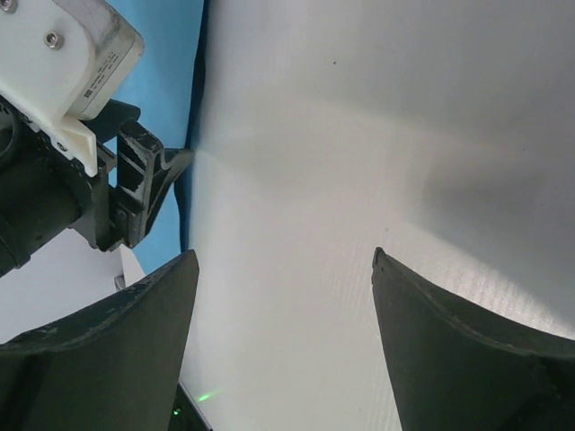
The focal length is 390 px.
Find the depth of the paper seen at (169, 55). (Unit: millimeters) 297
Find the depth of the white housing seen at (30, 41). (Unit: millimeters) 133
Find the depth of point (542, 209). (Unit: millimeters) 121
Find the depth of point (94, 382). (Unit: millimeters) 70
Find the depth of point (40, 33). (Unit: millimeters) 133
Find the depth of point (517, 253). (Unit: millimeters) 130
